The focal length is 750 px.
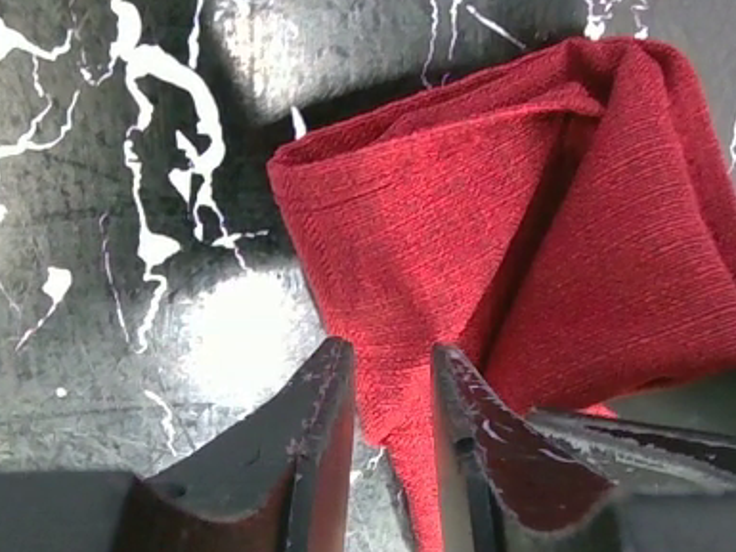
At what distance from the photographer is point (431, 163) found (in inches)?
5.82

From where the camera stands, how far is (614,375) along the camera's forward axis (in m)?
0.151

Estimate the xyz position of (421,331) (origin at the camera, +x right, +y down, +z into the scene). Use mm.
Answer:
(12, 12, 160)

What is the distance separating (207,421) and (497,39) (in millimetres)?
112

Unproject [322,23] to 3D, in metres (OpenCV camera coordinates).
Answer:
(-0.009, -0.052, 0.152)

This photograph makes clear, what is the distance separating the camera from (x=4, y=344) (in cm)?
15.9

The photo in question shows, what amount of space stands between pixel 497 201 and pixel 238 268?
0.194 feet

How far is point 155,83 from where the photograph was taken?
0.482 ft

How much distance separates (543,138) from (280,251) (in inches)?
2.48

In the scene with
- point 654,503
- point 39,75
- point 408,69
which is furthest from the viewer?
point 408,69

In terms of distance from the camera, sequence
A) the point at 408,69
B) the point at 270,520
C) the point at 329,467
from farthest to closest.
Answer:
the point at 408,69 > the point at 329,467 > the point at 270,520

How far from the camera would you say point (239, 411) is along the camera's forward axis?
183mm

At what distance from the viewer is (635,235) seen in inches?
5.72

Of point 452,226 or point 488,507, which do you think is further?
point 452,226

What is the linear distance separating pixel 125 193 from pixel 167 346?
3.7cm

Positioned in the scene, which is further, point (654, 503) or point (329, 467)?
point (329, 467)

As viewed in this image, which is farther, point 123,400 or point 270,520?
point 123,400

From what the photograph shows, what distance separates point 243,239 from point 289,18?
1.89 inches

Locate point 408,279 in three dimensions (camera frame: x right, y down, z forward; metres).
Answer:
(0.008, 0.001, 0.154)

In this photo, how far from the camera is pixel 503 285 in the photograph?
6.45 inches

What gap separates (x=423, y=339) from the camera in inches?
6.35

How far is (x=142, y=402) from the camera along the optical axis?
0.570 ft
